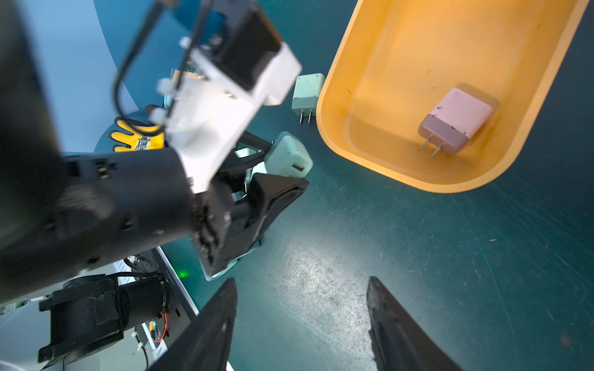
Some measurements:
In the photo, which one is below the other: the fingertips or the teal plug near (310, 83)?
the fingertips

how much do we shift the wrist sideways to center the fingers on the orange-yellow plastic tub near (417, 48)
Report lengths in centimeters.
right by 13.6 cm

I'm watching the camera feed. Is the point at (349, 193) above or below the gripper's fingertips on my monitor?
above

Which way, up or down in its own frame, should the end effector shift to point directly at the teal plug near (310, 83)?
up

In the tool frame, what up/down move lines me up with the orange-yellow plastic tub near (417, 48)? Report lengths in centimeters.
up by 10.4 cm

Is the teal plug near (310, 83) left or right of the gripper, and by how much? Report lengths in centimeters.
right by 1.2 cm

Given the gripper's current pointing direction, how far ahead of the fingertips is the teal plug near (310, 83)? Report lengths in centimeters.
23.7 cm

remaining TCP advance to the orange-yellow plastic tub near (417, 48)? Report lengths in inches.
8.7 in

